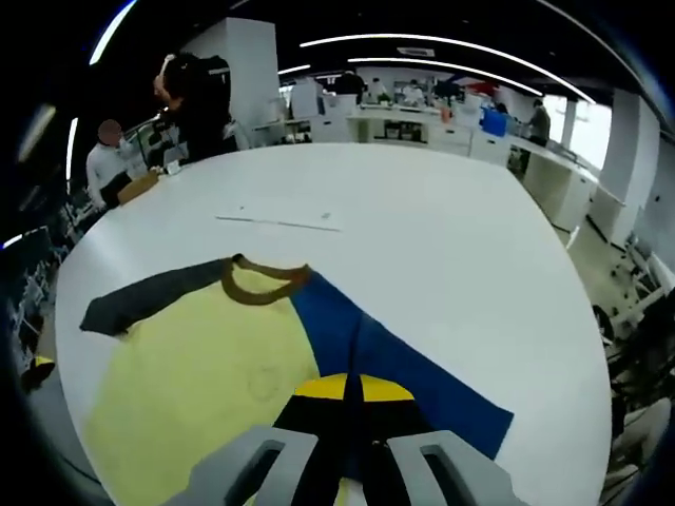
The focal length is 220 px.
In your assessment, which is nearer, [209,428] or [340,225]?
[209,428]

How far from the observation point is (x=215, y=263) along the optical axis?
30.6 centimetres

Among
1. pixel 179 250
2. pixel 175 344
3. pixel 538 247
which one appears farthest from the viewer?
pixel 179 250

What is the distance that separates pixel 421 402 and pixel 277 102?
2.683m

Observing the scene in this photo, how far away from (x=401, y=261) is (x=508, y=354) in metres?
0.181

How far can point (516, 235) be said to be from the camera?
332mm

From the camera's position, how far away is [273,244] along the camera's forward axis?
13.19 inches

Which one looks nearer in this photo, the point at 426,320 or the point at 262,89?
the point at 426,320

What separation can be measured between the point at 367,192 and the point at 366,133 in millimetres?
2515

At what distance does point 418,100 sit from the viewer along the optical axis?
12.499ft

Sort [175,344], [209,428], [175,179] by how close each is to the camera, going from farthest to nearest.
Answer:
[175,179] > [175,344] > [209,428]

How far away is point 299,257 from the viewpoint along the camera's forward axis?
0.308m

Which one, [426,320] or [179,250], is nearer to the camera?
[426,320]

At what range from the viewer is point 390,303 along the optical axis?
246mm

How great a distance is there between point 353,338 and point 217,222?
0.380 m

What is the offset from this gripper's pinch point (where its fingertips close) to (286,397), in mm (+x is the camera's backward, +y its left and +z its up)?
(-40, 65, -55)

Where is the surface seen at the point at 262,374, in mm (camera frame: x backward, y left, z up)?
(-184, 81, -98)

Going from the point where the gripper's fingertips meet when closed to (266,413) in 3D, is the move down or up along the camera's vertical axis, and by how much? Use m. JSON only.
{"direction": "down", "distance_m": 0.069}

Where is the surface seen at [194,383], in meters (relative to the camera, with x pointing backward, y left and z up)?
(-0.172, 0.161, -0.118)

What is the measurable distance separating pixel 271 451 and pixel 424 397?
139 millimetres

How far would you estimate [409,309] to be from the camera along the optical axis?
0.782 ft

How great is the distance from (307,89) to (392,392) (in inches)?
97.76

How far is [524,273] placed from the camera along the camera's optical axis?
264 millimetres

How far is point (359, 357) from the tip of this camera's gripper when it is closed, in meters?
0.058

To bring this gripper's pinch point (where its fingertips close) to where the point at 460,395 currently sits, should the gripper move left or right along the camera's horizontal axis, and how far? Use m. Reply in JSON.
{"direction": "right", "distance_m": 0.082}

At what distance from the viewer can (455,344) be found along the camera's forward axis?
0.202 meters

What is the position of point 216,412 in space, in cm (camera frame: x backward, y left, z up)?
(-15.3, 12.5, -13.4)
